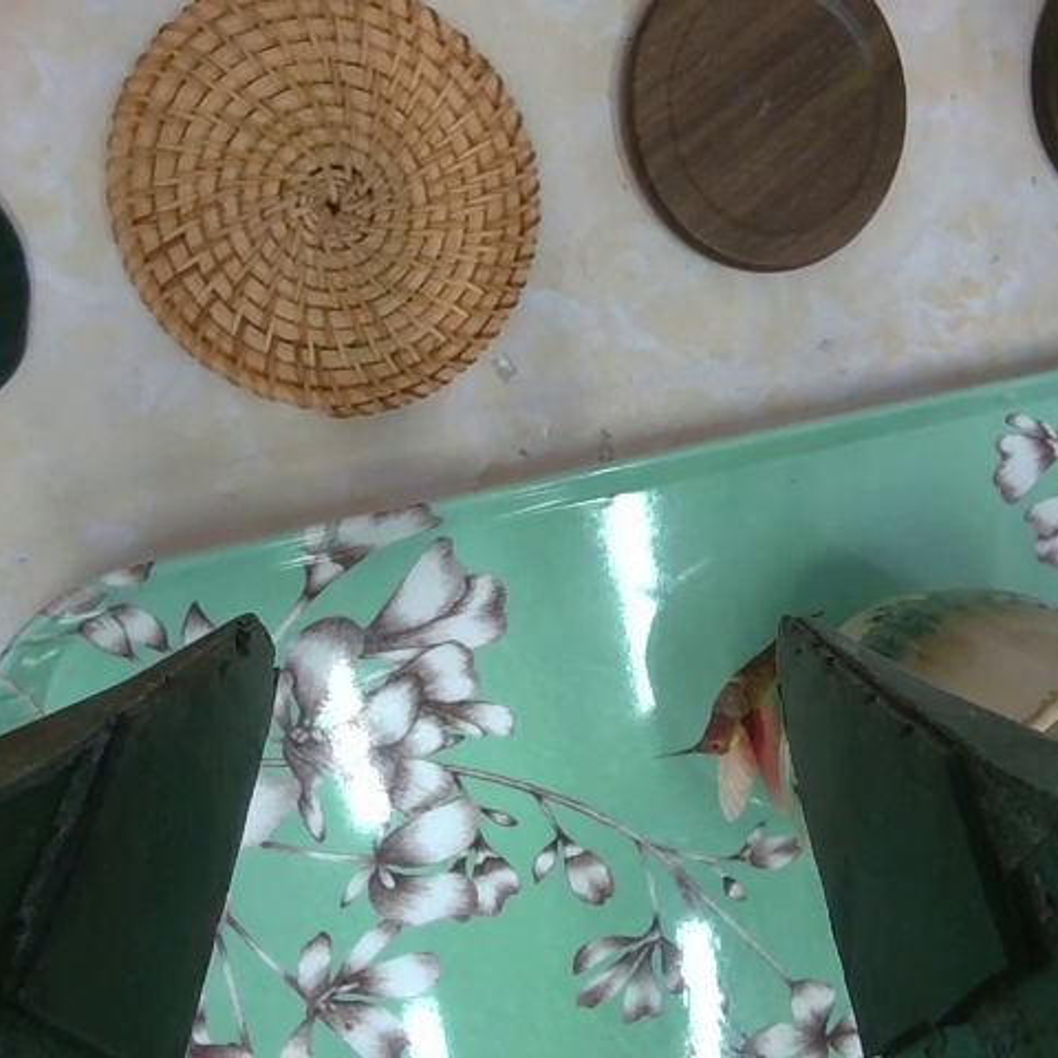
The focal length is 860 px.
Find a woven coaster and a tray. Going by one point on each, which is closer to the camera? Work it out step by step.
Woven coaster: pixel (325, 177), depth ~ 21.6 cm
Tray: pixel (477, 858), depth ~ 25.8 cm
Comparison: 21.6 < 25.8
Closer to the camera: woven coaster
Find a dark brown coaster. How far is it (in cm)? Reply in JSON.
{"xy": [765, 104], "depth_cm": 24.3}
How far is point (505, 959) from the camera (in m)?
0.266
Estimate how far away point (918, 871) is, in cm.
9.4
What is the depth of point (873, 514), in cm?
27.7
